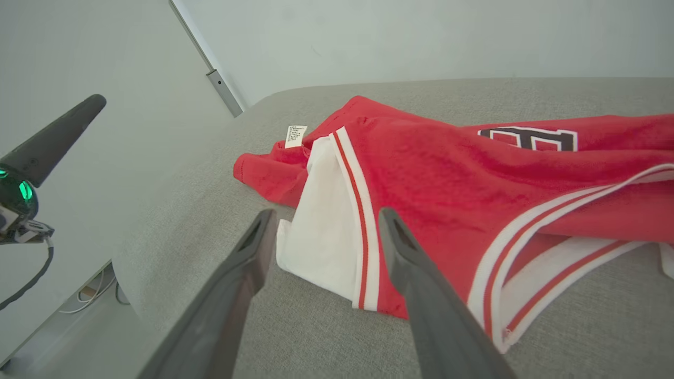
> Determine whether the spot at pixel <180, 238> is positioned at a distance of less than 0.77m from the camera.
Yes.
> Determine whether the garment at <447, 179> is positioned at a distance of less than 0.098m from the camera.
No.
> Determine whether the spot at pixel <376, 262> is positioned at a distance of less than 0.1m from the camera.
No.
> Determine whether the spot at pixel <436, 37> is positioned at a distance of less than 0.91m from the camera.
Yes.
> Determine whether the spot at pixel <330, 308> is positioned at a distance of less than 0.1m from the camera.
No.
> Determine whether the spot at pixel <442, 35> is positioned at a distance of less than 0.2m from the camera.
No.
